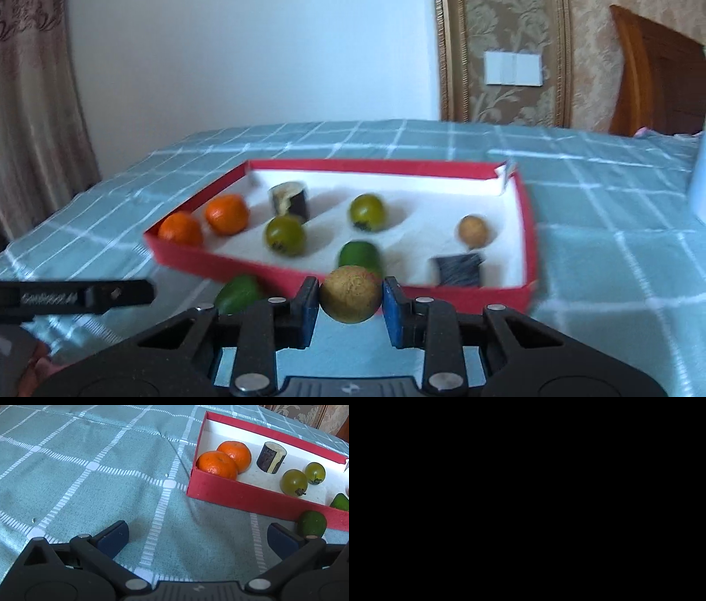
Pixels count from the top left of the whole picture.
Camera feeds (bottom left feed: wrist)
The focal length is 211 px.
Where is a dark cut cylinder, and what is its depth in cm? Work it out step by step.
Pixel: (270, 457)
Edges: (259, 452), (281, 463)
Size in the image = sqrt((281 - 259)^2 + (463 - 452)^2) = 25 px
Actual size ≈ 3.3 cm
Depth = focal length * actual size / size in the image = 211 * 3.3 / 25 = 27.9 cm
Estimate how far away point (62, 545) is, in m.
0.084
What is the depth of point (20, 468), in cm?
16.7
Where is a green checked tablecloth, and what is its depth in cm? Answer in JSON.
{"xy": [76, 463], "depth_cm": 20.2}
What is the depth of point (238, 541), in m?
0.171
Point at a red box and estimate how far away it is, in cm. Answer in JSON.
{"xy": [260, 503], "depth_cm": 19.5}
